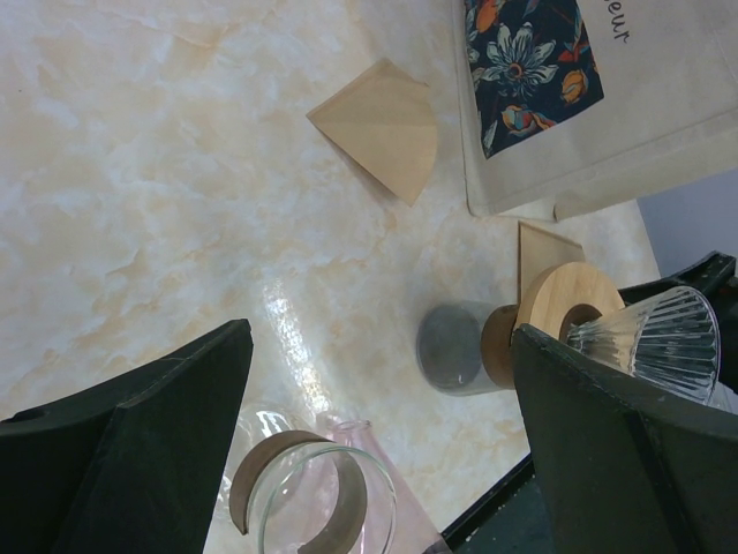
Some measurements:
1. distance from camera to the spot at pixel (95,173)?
29.4cm
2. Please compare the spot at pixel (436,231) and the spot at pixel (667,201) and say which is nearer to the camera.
The spot at pixel (436,231)
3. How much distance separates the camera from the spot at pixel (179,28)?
33.4cm
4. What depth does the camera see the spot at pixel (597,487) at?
8.9cm
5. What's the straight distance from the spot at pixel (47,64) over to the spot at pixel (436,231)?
32.5cm
